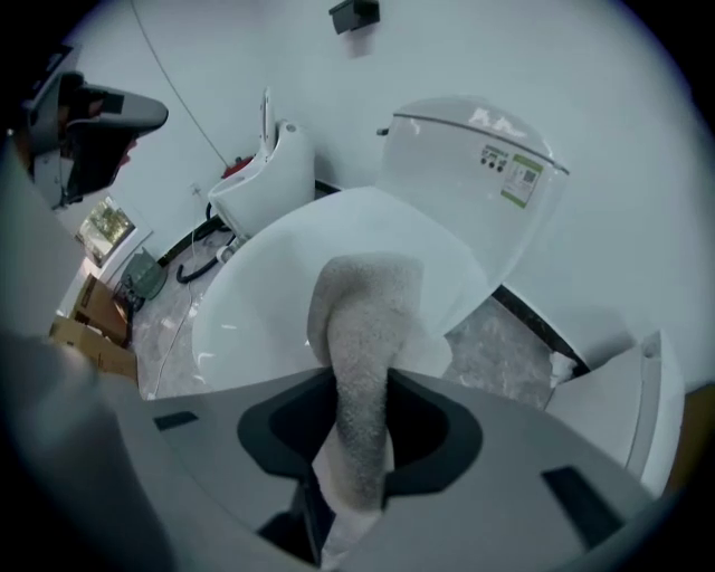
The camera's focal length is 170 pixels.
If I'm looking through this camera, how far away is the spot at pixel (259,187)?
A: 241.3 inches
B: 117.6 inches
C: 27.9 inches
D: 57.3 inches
C
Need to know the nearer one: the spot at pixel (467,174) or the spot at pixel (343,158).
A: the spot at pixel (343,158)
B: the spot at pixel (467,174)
B
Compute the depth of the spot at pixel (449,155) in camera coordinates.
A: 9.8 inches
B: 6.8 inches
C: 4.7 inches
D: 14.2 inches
A
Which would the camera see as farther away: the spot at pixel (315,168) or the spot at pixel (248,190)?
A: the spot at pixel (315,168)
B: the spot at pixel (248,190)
A
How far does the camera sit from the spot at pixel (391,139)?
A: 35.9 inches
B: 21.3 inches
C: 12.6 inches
C
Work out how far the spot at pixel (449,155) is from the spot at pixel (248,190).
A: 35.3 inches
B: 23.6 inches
A
